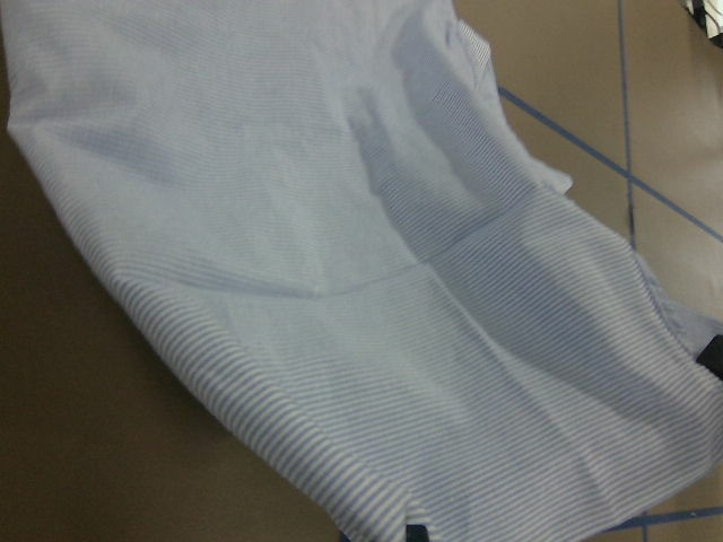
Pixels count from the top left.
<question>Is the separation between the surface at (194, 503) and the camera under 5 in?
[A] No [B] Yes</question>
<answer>[A]</answer>
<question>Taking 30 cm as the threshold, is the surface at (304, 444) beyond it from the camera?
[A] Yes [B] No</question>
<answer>[B]</answer>
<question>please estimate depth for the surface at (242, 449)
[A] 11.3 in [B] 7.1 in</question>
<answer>[A]</answer>
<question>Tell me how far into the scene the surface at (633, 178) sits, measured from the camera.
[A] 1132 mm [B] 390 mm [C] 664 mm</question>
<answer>[C]</answer>
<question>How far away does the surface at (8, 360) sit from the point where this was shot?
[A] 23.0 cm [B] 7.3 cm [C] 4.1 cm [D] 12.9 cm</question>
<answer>[A]</answer>
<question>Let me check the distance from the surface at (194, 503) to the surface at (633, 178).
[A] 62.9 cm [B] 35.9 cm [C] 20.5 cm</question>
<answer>[A]</answer>
